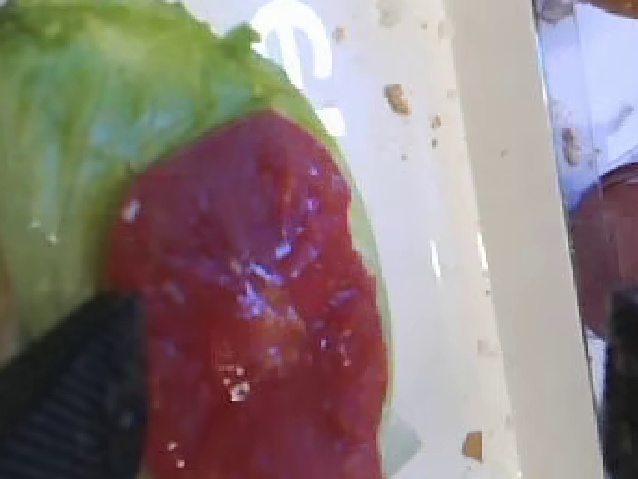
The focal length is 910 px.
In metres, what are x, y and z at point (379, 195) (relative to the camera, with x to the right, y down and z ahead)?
(0.015, -0.011, 0.232)

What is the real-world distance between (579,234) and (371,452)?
0.434ft

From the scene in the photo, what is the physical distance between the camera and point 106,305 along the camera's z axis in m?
0.114

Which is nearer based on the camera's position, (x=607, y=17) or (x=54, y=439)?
(x=54, y=439)

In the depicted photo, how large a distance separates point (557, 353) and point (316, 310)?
0.134 meters

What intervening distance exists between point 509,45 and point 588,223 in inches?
2.54

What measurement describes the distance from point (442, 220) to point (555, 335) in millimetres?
52

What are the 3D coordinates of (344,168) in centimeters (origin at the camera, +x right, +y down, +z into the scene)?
(0.5, -1.4, 17.5)

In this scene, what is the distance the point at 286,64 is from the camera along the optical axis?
0.205 m

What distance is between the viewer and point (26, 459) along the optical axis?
0.083m

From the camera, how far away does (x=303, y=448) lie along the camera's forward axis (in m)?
0.158

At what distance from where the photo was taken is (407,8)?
0.240 meters

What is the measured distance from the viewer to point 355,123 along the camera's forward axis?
0.225 metres

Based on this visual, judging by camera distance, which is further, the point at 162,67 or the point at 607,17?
the point at 607,17

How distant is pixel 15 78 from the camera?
0.136m

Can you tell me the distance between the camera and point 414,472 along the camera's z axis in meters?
0.247

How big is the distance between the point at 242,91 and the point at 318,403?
5.6cm

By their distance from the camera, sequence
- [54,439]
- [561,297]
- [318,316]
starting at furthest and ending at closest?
[561,297]
[318,316]
[54,439]

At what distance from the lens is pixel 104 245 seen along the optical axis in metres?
0.141

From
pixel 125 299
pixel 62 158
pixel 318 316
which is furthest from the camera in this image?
pixel 318 316

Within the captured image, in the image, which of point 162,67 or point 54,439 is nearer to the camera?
point 54,439

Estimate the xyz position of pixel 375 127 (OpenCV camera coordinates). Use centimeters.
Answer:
(1.4, -2.9, 23.1)

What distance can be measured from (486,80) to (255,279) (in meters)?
0.132
